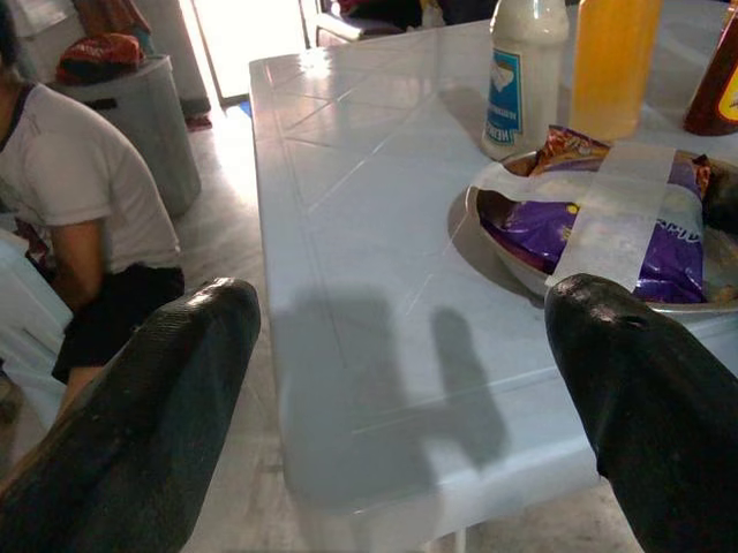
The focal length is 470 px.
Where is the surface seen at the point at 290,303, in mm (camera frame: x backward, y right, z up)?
(-257, -45, -15)

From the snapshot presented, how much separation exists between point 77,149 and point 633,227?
33.34 inches

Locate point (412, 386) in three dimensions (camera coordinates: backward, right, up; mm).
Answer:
(-205, 17, -48)

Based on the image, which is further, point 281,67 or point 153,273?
point 153,273

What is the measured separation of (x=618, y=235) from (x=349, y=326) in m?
0.142

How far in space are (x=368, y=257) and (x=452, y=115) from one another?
0.814 feet

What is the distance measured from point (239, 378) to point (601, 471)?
68 mm

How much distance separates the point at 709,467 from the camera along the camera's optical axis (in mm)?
58

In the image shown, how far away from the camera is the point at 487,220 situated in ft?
0.856

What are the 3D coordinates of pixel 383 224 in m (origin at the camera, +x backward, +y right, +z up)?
(-0.314, 0.007, 0.035)

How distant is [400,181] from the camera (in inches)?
14.20

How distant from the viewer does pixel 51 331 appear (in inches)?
27.97

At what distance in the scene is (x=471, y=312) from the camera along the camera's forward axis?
0.238 meters

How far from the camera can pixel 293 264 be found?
28.5cm

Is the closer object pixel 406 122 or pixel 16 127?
pixel 406 122

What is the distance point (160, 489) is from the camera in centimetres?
6.2

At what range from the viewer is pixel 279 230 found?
319 millimetres

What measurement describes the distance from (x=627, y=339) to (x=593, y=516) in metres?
0.909

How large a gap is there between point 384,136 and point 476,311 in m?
0.253

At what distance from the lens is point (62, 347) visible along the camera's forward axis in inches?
29.34

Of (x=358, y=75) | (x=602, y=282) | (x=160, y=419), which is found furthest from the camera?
(x=358, y=75)

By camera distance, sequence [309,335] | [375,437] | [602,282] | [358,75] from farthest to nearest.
[358,75], [309,335], [375,437], [602,282]

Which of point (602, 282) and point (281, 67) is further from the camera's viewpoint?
point (281, 67)
